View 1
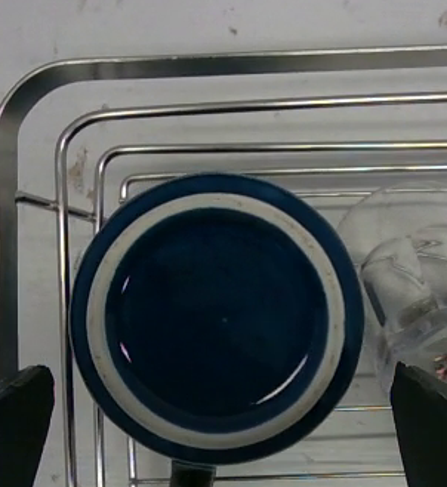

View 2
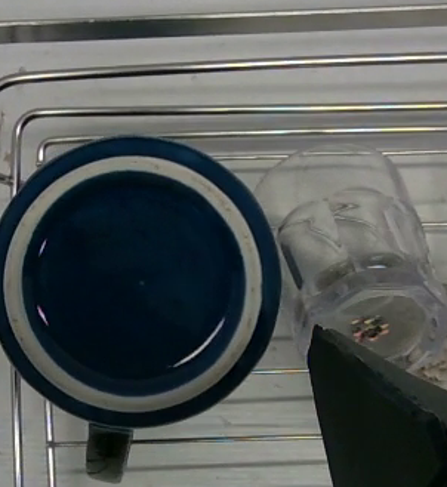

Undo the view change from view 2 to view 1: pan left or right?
Right.
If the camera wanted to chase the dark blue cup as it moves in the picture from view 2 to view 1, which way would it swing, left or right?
Right.
